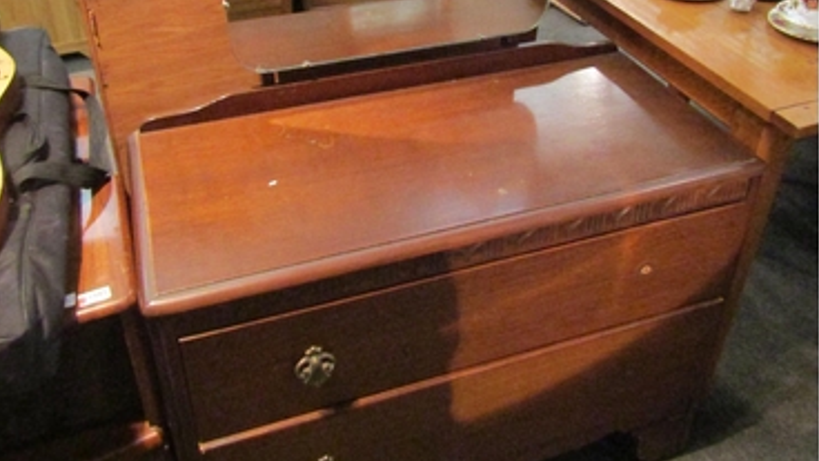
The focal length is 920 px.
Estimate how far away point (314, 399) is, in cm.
131.8
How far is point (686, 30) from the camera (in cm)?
160.3
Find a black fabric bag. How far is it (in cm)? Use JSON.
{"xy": [34, 223], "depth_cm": 125.4}
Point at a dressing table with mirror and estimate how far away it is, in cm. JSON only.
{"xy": [395, 123], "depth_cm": 148.8}
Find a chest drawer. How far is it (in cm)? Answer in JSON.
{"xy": [452, 321], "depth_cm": 132.9}
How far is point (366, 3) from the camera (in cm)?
179.3
